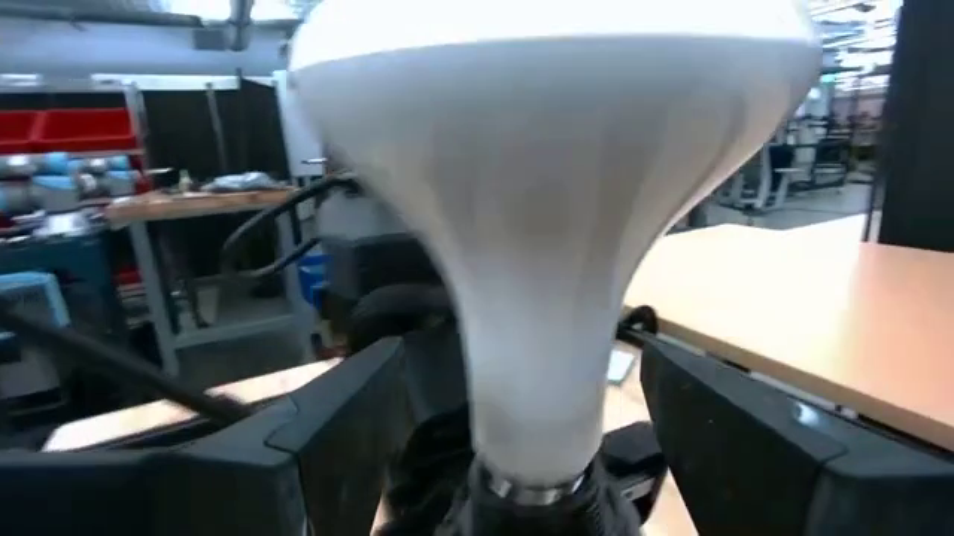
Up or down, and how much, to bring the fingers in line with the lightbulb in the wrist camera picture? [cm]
up by 5.1
